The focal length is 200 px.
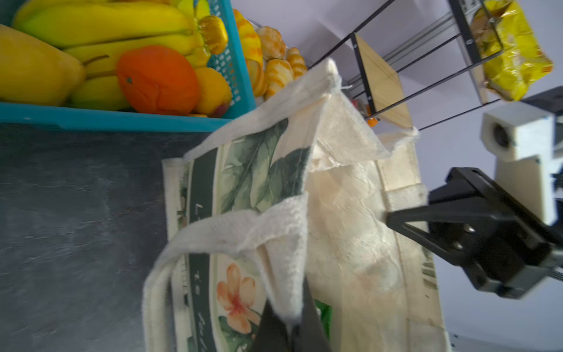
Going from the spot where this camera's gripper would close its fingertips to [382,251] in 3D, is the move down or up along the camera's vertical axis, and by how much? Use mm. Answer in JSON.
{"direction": "down", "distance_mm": 23}

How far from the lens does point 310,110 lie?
84mm

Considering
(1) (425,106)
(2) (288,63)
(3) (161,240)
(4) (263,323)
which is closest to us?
(4) (263,323)

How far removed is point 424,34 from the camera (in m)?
0.66

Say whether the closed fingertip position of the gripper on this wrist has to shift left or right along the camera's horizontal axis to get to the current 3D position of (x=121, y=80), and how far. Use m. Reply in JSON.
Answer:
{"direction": "left", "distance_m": 0.169}

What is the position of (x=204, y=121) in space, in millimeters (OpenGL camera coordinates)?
(-97, 58, -239)

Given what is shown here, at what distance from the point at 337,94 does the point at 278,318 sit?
0.266 ft

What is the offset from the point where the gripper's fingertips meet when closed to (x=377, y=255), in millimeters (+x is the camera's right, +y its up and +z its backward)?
(95, -28, -107)

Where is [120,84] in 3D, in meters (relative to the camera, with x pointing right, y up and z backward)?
(-0.174, 0.088, -0.209)

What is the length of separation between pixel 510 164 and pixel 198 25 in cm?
34.4

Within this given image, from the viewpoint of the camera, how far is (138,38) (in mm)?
244

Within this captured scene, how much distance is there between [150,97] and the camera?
20.3cm

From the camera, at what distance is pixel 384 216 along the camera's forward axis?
19.7 centimetres

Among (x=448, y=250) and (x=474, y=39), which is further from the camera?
(x=474, y=39)

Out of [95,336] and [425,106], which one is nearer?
[95,336]

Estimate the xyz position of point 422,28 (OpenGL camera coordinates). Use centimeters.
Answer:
(45.9, 45.1, -65.9)

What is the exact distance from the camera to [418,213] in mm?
183

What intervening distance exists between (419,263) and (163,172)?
33.9 centimetres

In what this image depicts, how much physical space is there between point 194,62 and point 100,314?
11.95 inches

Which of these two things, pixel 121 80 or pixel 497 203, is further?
pixel 121 80

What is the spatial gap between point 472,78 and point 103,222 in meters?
0.63

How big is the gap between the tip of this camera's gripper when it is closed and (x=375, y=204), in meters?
0.14

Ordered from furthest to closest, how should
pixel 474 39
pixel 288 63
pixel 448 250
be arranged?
pixel 288 63 > pixel 474 39 > pixel 448 250

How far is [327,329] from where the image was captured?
0.19 meters

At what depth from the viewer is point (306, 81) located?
0.09m

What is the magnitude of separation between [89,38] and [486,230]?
0.42m

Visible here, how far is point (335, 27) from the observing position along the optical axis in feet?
1.91
